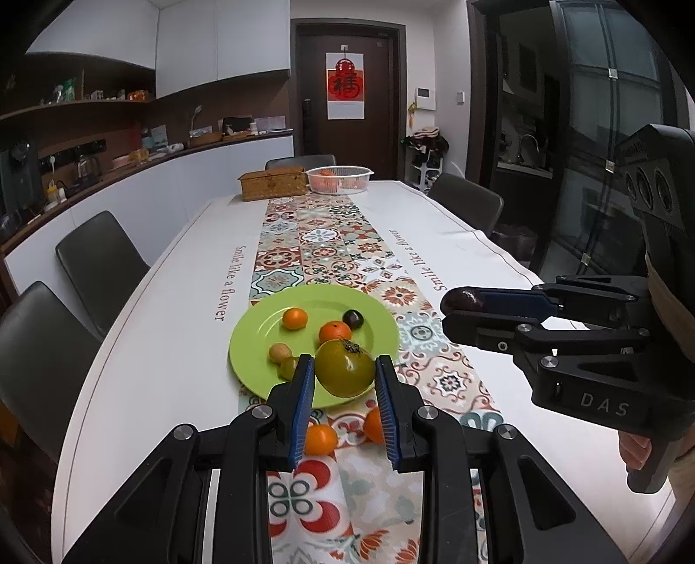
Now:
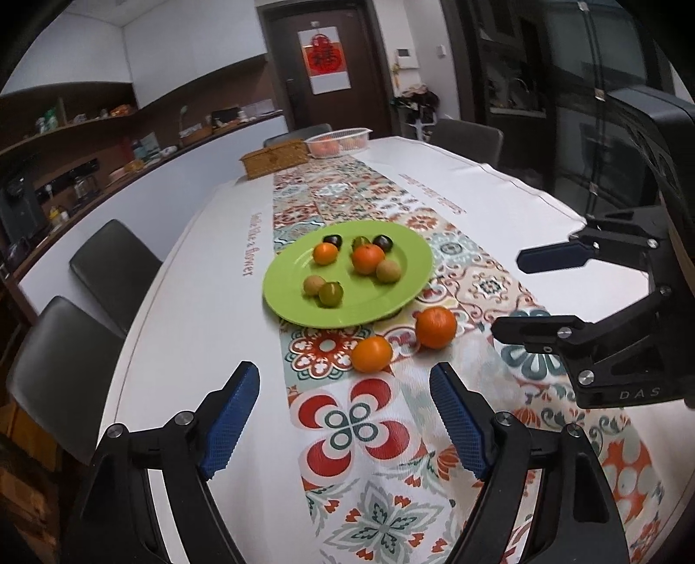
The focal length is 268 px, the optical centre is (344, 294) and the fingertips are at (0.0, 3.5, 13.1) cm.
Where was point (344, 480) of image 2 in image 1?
[277, 542]
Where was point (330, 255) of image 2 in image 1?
[300, 321]
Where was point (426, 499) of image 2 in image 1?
out of view
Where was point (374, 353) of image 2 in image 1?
[321, 440]
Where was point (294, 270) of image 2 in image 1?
[263, 329]
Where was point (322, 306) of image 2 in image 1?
[282, 378]
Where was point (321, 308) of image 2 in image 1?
[281, 381]
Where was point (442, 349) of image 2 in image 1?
[385, 444]
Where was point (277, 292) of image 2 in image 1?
[242, 351]
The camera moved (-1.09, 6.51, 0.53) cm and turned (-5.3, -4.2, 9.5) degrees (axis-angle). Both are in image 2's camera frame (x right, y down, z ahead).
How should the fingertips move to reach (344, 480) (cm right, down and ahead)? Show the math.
In image 1: (277, 542)
Lens distortion: too large to triangulate
Estimated depth ≈ 16.7 cm
Right of the camera ≈ 0.0 cm
Down from the camera ≈ 14.0 cm
From the fingertips = (right, down, depth) − fingertips = (0.0, 14.0, 16.7) − (0.0, 3.5, 13.1) = (0.0, 10.5, 3.6) cm
Would the fingertips close on that exact spot? no
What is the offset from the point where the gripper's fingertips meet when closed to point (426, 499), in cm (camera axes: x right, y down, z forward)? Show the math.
In image 1: out of view, so can't triangulate
Estimated depth ≈ 14.3 cm
Right of the camera ≈ 5.9 cm
Down from the camera ≈ 14.7 cm
From the fingertips = (right, down, depth) − fingertips = (5.9, 14.7, 14.3) − (0.0, 3.5, 13.1) = (5.9, 11.2, 1.2) cm
Would the fingertips close on that exact spot? no
